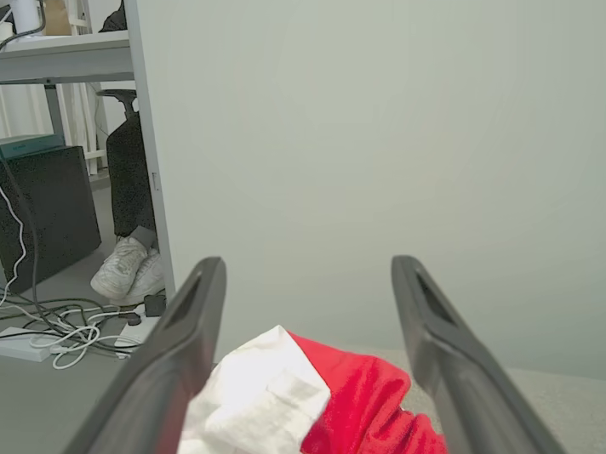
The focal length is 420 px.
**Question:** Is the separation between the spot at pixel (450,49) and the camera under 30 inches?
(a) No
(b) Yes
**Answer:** (b) Yes

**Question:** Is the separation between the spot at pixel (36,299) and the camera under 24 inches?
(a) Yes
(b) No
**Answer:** (b) No

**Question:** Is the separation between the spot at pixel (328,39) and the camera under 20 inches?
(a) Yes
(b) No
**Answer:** (b) No

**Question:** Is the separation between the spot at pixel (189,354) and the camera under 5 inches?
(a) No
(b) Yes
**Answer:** (b) Yes

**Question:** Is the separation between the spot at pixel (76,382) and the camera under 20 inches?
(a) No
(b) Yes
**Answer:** (a) No

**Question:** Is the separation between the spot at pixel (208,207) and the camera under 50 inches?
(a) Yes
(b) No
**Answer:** (a) Yes

